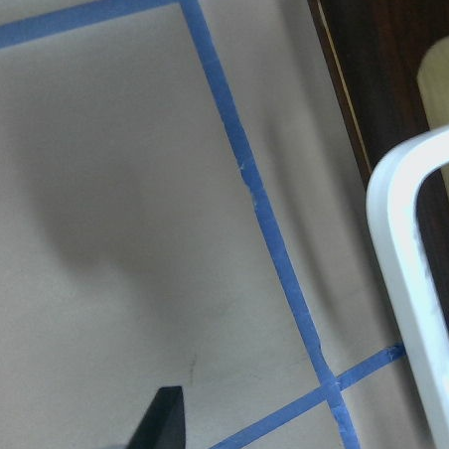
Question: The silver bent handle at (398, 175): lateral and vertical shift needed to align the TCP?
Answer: Correction is 2.3 centimetres to the right and 7.6 centimetres up.

